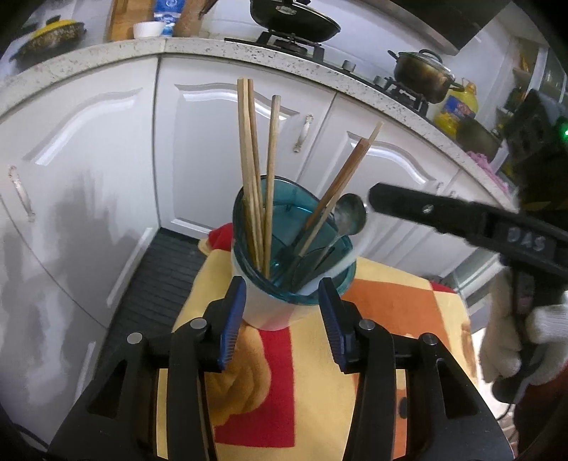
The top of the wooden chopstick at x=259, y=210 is 22 centimetres above the table.
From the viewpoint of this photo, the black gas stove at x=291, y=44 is 51 centimetres away.
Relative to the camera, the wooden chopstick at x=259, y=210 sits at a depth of 19 centimetres.
